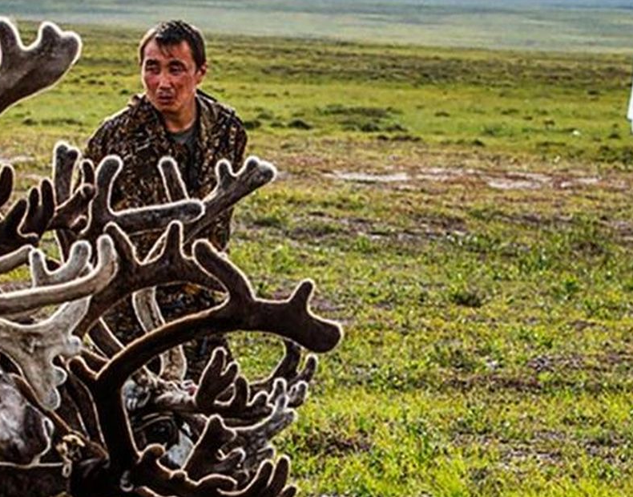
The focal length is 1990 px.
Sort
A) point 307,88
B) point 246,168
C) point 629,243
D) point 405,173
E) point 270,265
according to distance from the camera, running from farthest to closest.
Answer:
point 307,88
point 405,173
point 629,243
point 270,265
point 246,168

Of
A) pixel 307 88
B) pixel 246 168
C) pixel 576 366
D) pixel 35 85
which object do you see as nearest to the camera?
pixel 35 85

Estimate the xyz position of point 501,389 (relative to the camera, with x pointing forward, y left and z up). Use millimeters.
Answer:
(14883, -1391, -1054)

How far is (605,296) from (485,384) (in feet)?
17.6

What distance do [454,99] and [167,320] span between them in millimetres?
55131

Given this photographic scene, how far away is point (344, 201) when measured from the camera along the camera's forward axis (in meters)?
26.7

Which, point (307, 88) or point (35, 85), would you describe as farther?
point (307, 88)

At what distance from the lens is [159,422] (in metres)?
7.98

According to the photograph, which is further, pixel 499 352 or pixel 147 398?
pixel 499 352

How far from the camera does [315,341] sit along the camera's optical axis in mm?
7056

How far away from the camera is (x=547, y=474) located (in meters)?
12.0

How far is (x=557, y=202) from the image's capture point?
96.9 ft

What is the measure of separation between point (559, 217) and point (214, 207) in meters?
19.6

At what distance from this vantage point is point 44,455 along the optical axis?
22.4 ft

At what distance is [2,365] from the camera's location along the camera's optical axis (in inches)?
257

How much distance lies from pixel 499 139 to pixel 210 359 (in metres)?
38.4

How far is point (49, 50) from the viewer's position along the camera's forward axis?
6.48 metres

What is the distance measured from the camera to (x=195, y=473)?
24.6ft

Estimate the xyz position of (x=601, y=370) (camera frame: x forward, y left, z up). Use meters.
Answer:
(15.87, -2.28, -0.98)

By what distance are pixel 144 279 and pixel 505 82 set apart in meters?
69.9

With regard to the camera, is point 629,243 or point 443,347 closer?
point 443,347

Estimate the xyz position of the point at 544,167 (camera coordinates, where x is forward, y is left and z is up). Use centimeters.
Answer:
(3742, -428, 151)

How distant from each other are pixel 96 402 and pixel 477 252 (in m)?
16.0
